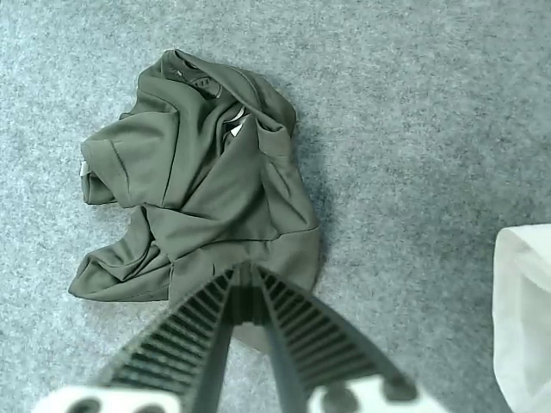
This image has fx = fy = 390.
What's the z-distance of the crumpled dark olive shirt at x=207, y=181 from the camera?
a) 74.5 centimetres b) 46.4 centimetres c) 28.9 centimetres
c)
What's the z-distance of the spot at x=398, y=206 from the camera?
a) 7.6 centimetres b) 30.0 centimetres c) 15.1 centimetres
b)
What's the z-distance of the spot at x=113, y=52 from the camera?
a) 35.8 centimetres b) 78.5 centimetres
a)
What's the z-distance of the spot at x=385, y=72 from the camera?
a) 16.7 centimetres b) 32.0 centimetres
b)
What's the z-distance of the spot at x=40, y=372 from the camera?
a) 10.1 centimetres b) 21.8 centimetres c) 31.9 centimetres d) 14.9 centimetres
c)
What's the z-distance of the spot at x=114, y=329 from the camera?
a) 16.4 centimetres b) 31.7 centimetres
b)
